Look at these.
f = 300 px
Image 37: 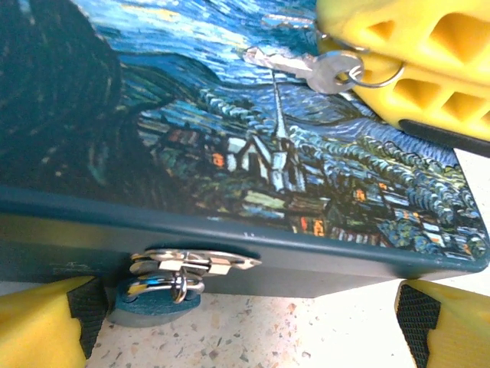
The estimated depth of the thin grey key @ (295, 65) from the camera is 74 mm.
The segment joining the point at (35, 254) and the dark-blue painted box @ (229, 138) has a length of 52 mm.
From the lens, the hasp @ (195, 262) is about 61 mm away.
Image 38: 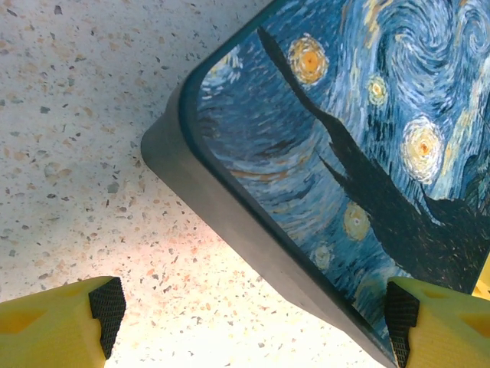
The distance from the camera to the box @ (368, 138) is 90 mm.
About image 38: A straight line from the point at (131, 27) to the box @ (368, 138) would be 110 mm long.
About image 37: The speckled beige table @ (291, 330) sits 127 mm from the camera.
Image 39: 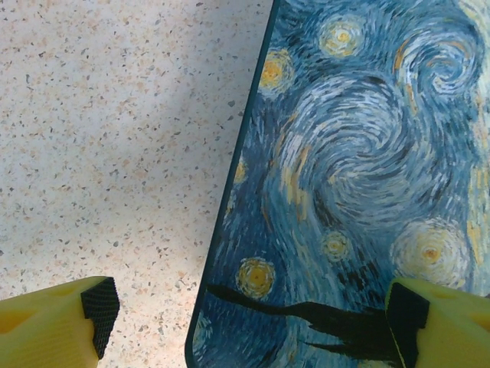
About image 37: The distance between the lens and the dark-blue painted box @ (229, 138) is 59 mm.
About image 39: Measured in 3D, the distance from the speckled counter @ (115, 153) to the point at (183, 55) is 75 mm.
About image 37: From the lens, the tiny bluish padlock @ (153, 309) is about 84 mm away.
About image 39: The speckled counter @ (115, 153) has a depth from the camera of 185 mm.
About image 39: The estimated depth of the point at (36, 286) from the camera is 183 mm.
